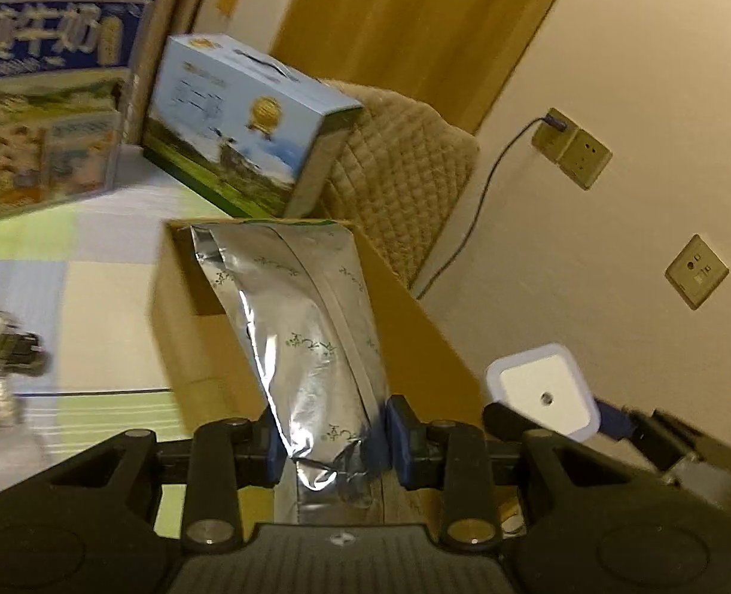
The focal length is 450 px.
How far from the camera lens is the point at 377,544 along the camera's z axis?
5.9 cm

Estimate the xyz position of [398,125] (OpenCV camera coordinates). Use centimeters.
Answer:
(6.3, -31.5, 78.3)

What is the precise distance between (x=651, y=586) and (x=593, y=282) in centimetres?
78.2

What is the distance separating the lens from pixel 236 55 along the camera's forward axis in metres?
0.537

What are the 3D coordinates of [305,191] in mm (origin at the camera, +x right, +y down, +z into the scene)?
(-82, -146, 605)

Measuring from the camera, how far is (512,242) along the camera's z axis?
869 millimetres

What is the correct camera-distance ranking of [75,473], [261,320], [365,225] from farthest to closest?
[365,225] > [261,320] > [75,473]

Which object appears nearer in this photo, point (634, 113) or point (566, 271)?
point (634, 113)

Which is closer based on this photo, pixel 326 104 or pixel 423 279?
pixel 326 104

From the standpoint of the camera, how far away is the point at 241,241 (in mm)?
142

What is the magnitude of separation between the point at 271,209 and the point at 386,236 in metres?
0.400

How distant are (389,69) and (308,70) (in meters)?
0.156

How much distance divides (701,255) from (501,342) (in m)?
0.450

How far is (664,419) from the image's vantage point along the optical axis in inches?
9.01

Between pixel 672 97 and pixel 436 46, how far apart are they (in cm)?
44.1

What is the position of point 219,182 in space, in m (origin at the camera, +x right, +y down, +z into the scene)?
(-0.203, -0.161, 0.589)

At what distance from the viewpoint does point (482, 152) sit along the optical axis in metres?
0.920

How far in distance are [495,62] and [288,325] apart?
0.888 metres

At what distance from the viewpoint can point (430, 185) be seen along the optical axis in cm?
90.9

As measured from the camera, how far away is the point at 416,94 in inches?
31.52

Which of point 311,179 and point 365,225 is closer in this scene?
point 311,179

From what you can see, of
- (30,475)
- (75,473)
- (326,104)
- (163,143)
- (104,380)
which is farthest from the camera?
(163,143)

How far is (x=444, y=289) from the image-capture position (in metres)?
1.020
